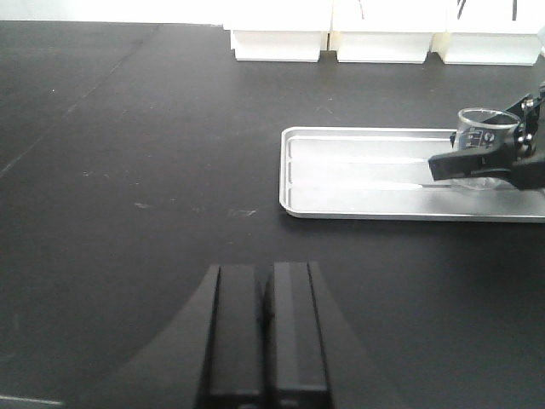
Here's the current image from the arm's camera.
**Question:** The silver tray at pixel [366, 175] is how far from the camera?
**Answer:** Approx. 39.3 cm

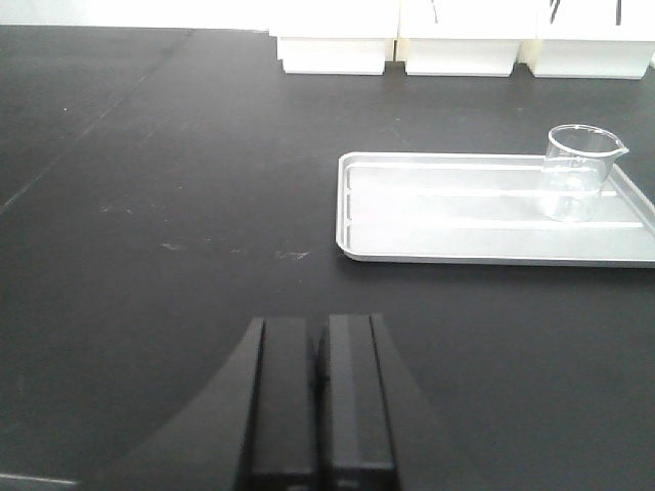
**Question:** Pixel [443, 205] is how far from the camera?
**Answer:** Approx. 40.1 cm

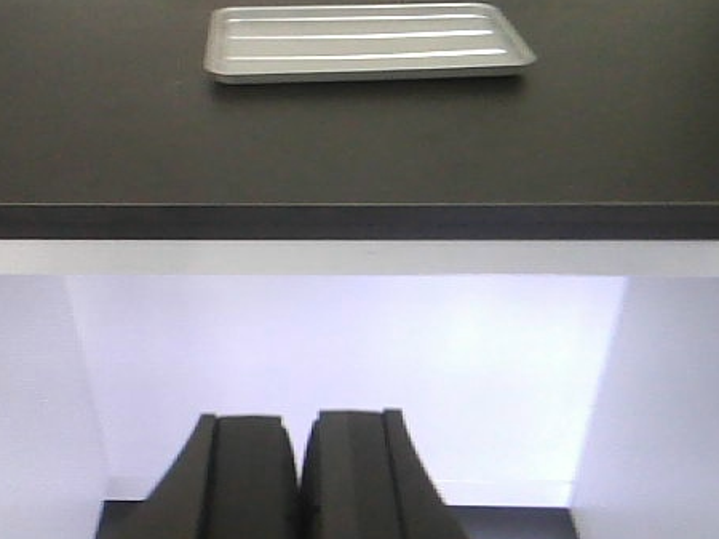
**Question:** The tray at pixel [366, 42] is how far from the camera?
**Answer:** Approx. 62.0 cm

